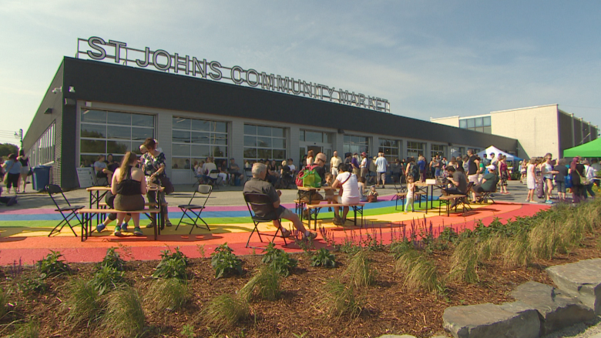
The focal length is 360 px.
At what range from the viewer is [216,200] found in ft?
42.9

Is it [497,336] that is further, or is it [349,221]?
[349,221]

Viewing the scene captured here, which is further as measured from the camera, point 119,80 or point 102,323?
point 119,80

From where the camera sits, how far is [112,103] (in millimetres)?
16703

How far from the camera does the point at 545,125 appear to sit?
54.0 metres

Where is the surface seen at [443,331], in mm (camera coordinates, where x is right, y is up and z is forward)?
(1292, -1470, 3279)

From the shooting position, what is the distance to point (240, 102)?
20828mm

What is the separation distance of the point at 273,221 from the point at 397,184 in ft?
61.9

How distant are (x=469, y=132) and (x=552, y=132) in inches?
751

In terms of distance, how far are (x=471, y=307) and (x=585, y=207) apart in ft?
24.4

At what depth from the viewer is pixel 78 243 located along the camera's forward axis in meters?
6.12

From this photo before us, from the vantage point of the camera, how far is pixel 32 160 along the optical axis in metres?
36.2

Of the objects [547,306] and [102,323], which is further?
[547,306]

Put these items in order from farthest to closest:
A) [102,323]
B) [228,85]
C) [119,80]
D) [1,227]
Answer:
[228,85]
[119,80]
[1,227]
[102,323]

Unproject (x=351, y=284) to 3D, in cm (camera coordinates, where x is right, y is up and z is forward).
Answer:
(56, -126, 395)

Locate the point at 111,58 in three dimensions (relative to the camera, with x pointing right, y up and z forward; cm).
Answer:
(-891, 522, 1708)

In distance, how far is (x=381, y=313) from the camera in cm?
352

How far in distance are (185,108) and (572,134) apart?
227ft

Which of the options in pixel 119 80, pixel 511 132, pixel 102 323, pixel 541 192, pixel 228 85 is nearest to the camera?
pixel 102 323

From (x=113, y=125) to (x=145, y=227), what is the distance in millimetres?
11532

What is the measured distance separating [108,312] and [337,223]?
18.8ft

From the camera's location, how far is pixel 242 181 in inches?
792

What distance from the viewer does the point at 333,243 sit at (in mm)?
5578
